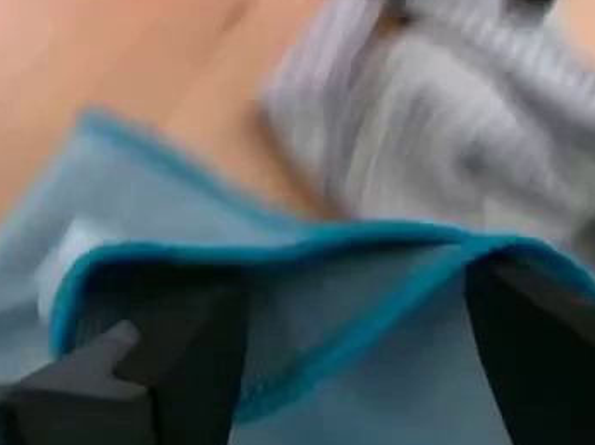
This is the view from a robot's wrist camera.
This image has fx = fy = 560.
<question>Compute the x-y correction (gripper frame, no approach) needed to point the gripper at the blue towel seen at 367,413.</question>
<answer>right 0.4 in and down 2.2 in</answer>
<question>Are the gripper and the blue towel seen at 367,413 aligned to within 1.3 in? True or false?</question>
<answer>false</answer>
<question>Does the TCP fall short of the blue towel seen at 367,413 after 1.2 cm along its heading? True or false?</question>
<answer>true</answer>
